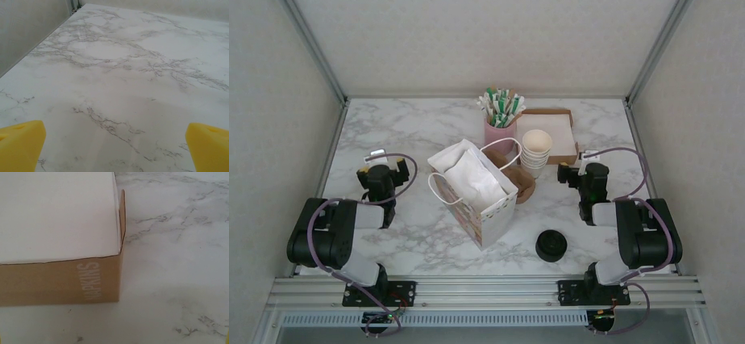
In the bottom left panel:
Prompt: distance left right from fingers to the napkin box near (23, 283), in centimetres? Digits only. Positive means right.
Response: -5.5

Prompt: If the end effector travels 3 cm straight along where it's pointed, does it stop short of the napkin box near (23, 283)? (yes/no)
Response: yes

